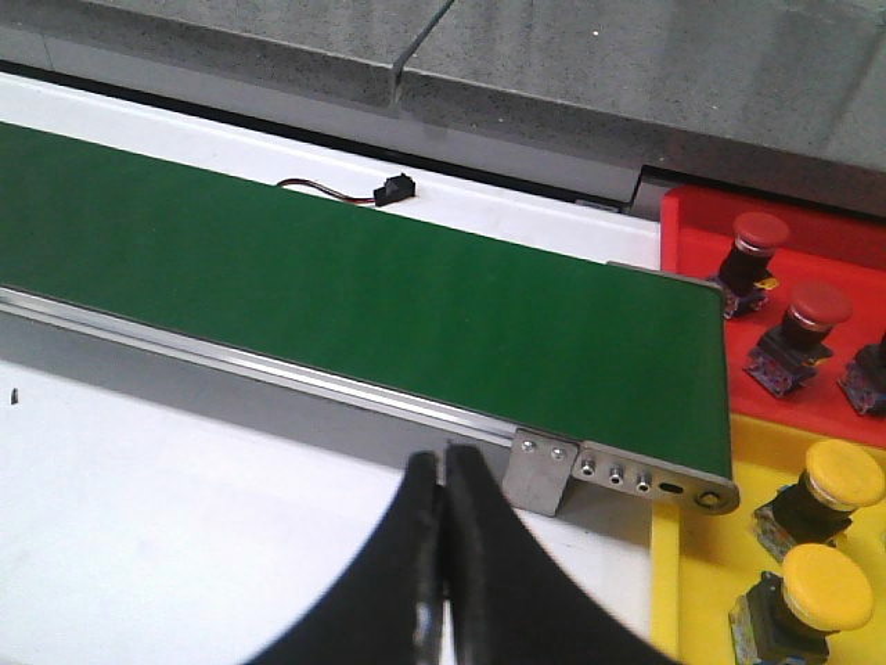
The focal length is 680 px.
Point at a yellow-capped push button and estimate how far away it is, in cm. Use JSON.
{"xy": [825, 589], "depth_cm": 29.2}
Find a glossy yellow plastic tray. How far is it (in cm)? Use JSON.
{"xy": [709, 560], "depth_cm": 38.0}
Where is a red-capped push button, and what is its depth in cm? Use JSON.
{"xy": [762, 229], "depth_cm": 48.3}
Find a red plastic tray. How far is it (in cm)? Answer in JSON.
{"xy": [838, 250], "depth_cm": 58.4}
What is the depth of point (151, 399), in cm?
42.8
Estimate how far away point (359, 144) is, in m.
0.659
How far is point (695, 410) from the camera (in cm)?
36.7
